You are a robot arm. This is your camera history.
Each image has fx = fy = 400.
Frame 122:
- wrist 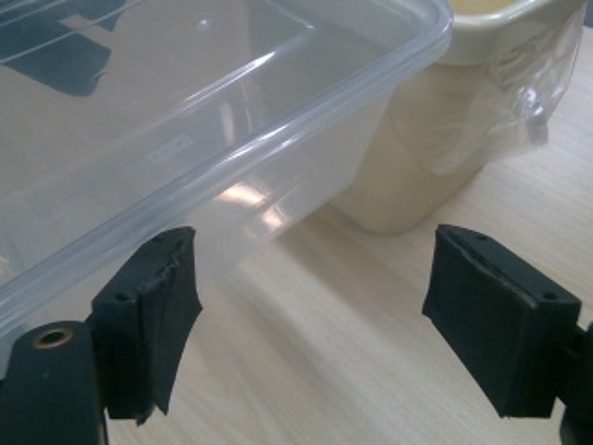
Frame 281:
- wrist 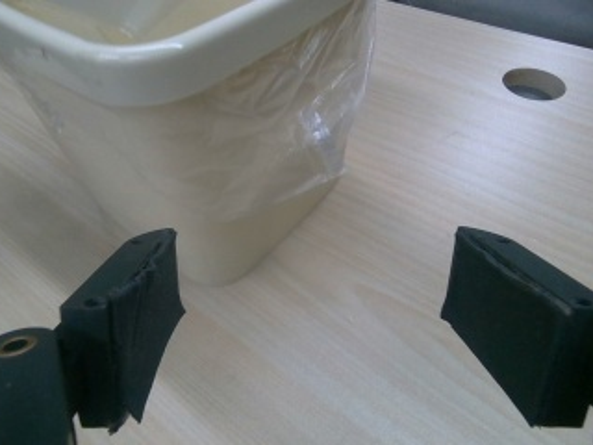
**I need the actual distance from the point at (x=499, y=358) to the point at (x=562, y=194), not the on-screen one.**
~244 mm

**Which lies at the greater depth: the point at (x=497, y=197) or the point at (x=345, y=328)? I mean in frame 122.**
The point at (x=497, y=197) is deeper.

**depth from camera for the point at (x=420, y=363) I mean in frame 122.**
Around 228 mm.

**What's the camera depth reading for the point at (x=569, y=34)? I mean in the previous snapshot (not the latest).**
Estimated at 219 mm.

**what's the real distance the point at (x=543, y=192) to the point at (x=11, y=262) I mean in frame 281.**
About 355 mm, straight-line.

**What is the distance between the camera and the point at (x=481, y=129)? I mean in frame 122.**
210 mm or so.

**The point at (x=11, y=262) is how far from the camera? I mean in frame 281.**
I'd estimate 251 mm.

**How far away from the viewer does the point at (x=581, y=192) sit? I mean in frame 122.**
It's about 308 mm away.

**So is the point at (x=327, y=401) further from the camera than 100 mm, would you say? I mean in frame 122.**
Yep.

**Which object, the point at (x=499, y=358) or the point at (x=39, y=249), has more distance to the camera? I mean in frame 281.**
The point at (x=39, y=249) is further.

